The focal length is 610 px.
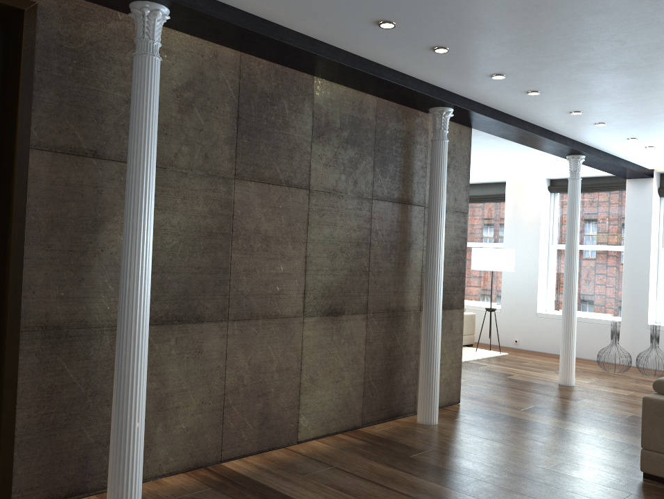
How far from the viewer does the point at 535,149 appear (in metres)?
8.00

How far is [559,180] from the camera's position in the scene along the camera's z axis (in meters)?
10.6

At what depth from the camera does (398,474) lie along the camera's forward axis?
4279 mm

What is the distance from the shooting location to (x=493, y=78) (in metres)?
4.95

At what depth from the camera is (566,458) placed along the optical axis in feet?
15.7

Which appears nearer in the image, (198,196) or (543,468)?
(198,196)

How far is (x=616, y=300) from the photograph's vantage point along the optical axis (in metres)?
9.92

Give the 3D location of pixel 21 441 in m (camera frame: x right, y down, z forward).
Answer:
(-1.70, 1.05, 3.40)

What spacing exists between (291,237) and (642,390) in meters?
5.38

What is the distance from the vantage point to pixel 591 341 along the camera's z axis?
388 inches

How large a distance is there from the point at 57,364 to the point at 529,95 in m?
4.33

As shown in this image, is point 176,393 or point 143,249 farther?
point 176,393

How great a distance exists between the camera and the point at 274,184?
15.1 ft

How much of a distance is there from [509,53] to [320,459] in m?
3.24

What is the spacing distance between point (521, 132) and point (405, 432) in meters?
3.38

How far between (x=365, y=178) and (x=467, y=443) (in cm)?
237

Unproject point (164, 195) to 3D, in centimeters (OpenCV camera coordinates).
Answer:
(-108, -35, 397)

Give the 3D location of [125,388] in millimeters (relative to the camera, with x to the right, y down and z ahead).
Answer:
(-1175, 791, 3512)

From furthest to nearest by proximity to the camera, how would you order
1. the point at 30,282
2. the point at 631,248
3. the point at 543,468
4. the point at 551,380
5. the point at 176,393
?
the point at 631,248 → the point at 551,380 → the point at 543,468 → the point at 176,393 → the point at 30,282

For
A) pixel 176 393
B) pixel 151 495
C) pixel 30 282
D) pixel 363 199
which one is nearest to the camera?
pixel 30 282

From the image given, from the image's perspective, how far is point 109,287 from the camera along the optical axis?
373 centimetres

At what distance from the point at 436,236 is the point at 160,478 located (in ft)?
10.1

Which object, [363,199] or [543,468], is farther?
[363,199]
